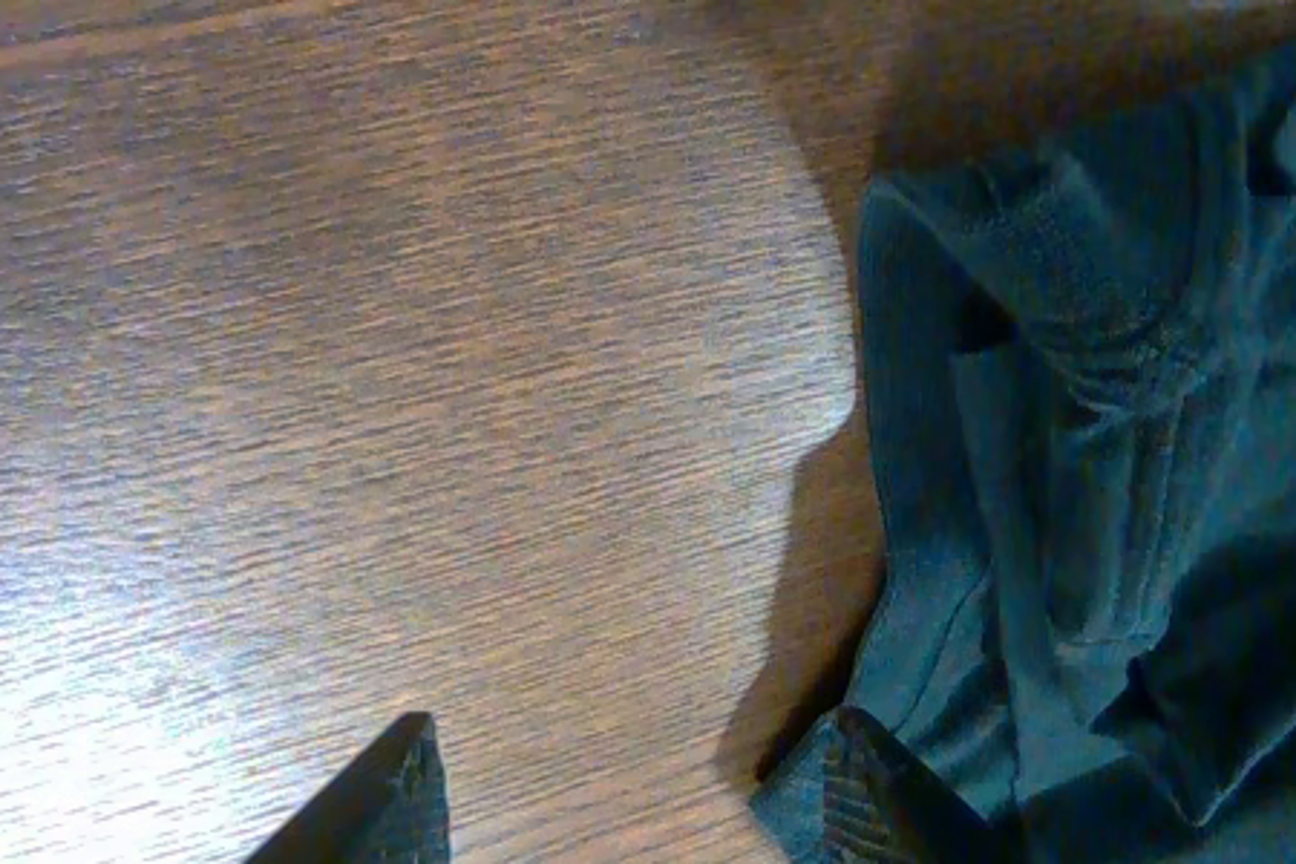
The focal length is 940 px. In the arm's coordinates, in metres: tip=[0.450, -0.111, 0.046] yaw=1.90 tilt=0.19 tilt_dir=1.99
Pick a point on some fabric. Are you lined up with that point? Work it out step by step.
Fabric: pixel (1262, 623)
Spot straight below the gripper: (569, 498)
Offset right in the image ≈ 0.116 m
Offset up in the image ≈ -0.026 m
Image right, in the arm's axes = (cos(yaw), sin(yaw)) = (cos(1.90), sin(1.90)) = (-0.323, 0.946)
Image up, in the arm's axes = (-sin(yaw), cos(yaw)) = (-0.946, -0.323)
Move = offset right × image right + offset up × image up = 0.116 × (-0.323, 0.946) + (-0.026) × (-0.946, -0.323) = (-0.013, 0.118) m
Target = tip + move = (0.450, -0.111) + (-0.013, 0.118) = (0.437, 0.007) m
Length of the move = √((-0.013)² + 0.118²) = 0.119 m
Lined up (within 0.02 m)? 0.119 ≥ 0.02, so no
